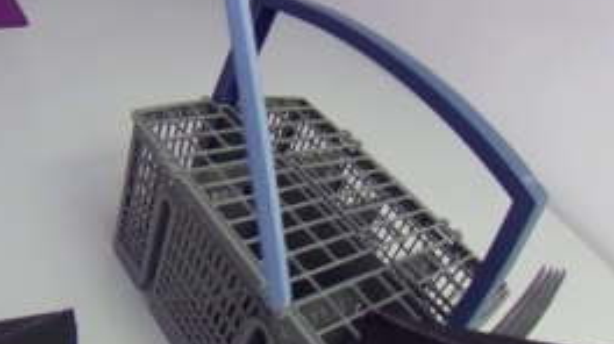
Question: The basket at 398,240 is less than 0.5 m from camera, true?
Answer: Yes

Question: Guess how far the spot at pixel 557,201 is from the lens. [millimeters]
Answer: 721 mm, roughly.

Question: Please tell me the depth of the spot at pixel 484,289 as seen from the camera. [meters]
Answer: Estimated at 0.229 m.

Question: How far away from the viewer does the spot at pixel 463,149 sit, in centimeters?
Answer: 76.3 cm or so.

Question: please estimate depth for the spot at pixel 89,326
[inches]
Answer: Maybe 12.4 in.

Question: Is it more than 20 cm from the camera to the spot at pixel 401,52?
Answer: Yes

